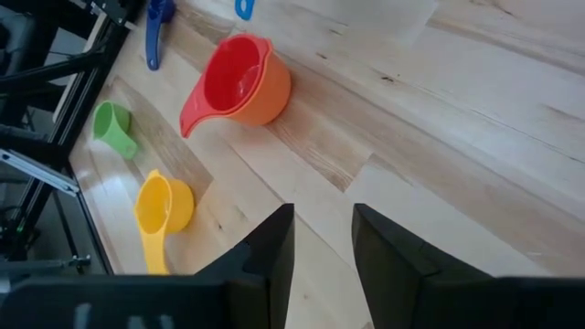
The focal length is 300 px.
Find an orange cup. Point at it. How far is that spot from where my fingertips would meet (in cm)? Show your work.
Where the fingertips would meet: pixel (325, 217), depth ≈ 10.9 cm
Orange cup: pixel (266, 91), depth ≈ 28.3 cm
Forward = object depth - fingertip depth = 28.3 - 10.9 = 17.4 cm
Right of the fingertips ≈ -3.9 cm
Down from the fingertips ≈ -9.0 cm
Distance = √(forward² + right² + down²) = √(17.4² + (-3.9)² + (-9.0)²) = 20.0 cm
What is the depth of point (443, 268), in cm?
6.1
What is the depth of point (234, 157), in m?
0.341
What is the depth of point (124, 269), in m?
0.425
